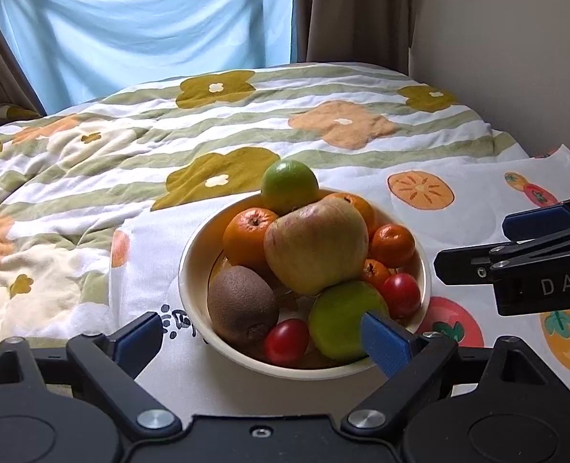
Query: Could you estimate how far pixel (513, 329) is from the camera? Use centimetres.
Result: 26 centimetres
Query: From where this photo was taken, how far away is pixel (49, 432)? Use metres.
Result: 0.05 metres
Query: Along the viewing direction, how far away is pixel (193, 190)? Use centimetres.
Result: 71 centimetres
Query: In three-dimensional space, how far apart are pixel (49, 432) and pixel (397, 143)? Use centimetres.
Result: 93 centimetres
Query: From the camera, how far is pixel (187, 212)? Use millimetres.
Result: 385 millimetres
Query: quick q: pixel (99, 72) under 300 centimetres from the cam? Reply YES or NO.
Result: YES
